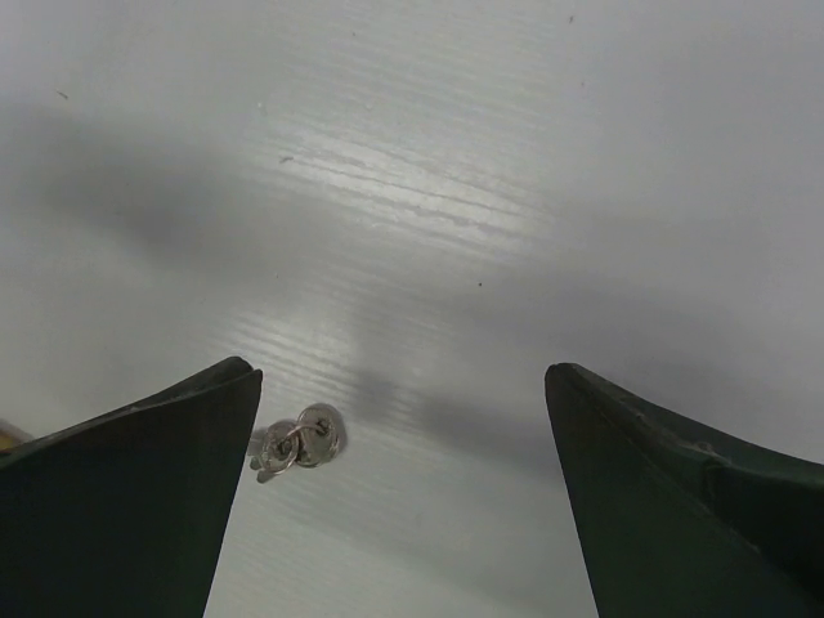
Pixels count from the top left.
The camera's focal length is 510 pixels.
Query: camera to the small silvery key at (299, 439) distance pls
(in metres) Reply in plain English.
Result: The small silvery key at (299, 439) lies at roughly 0.204 metres from the camera.
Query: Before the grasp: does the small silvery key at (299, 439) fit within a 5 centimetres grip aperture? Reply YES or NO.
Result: YES
